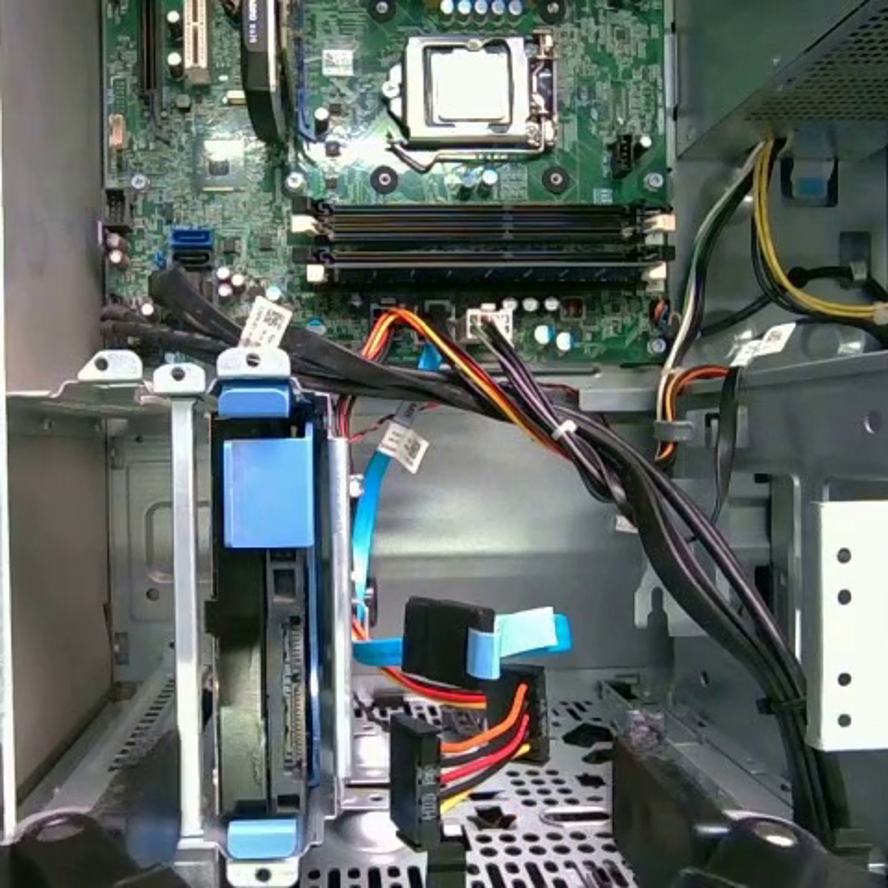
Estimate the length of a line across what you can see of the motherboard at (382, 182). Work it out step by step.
True size: about 24.4 cm
Edge pixels: (106, 182), (666, 182)
Size in the image = 666 - 106 = 560 px
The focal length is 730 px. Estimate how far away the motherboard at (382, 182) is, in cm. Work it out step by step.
Distance = focal length * true size / size in the image = 730 * 24.4 / 560 = 31.8 cm
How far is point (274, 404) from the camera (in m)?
0.17
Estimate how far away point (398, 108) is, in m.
0.32
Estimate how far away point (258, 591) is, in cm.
18.2
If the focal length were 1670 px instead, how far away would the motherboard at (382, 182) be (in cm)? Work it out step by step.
Distance = focal length * true size / size in the image = 1670 * 24.4 / 560 = 72.8 cm
